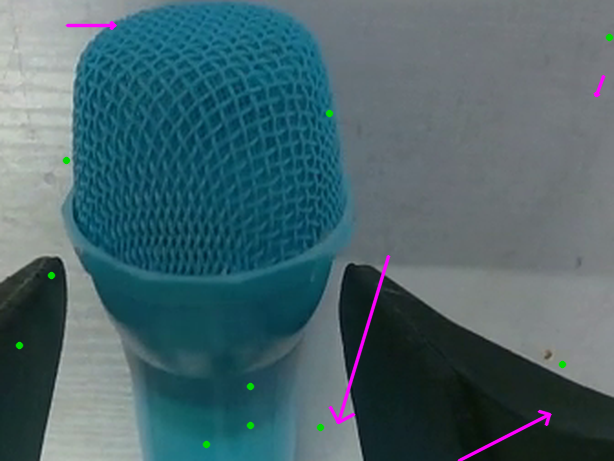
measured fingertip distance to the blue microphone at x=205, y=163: 50 mm.
